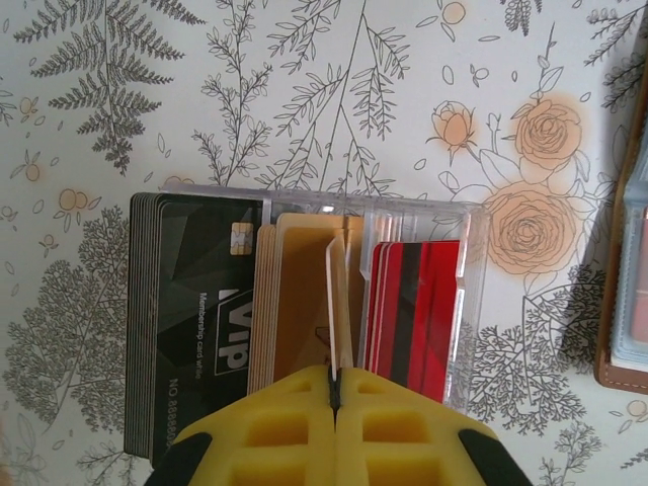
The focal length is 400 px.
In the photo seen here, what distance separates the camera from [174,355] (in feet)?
0.416

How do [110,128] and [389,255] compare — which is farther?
[110,128]

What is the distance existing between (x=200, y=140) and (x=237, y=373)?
11.2 cm

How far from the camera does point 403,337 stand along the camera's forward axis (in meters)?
0.141

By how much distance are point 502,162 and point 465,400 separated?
0.356 feet

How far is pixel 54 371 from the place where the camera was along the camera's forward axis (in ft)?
0.700

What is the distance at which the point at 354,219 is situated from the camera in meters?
0.134

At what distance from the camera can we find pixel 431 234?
16.1cm

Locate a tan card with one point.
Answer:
(337, 304)

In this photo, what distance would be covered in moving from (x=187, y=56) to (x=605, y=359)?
0.227 m

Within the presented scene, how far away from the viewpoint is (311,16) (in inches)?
6.95

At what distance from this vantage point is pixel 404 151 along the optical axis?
17.6cm

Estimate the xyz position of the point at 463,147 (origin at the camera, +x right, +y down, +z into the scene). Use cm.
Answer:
(5.9, -4.2, 17.2)

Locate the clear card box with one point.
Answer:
(471, 294)

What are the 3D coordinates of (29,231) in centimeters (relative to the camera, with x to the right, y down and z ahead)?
(-15.9, -0.7, 20.8)

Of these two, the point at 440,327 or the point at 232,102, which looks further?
the point at 232,102

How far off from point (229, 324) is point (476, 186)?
0.118 metres

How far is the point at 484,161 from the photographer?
171mm

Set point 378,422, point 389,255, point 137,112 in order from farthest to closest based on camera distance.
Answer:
point 137,112 → point 389,255 → point 378,422
